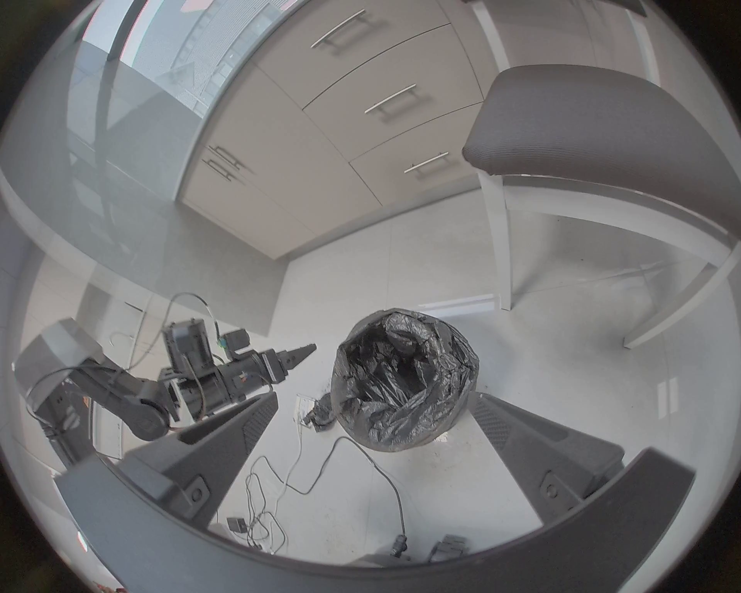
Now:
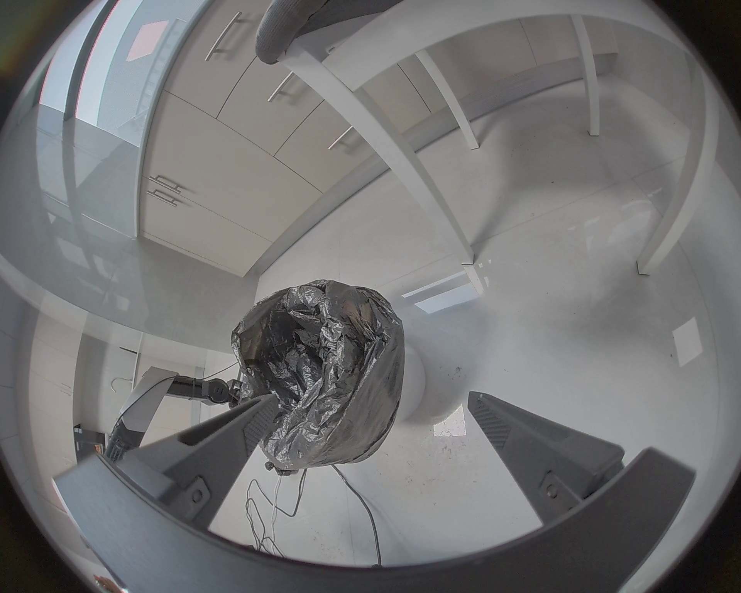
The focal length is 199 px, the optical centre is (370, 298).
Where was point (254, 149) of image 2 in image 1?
[332, 150]
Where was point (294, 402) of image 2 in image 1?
[381, 401]
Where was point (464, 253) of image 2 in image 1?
[508, 300]
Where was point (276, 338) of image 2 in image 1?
[363, 347]
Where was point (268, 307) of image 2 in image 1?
[368, 323]
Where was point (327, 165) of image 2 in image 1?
[396, 183]
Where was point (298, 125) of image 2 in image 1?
[382, 142]
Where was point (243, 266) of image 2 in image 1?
[278, 250]
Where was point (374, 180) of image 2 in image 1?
[429, 204]
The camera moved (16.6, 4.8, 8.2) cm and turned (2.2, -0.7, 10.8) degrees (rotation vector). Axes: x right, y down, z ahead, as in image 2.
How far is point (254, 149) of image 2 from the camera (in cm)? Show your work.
Match in image 1: (332, 150)
Lens distortion: too large to triangulate
Depth ≈ 48.4 cm
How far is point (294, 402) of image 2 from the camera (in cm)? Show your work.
Match in image 1: (381, 401)
Lens distortion: too large to triangulate
Depth ≈ 24.8 cm
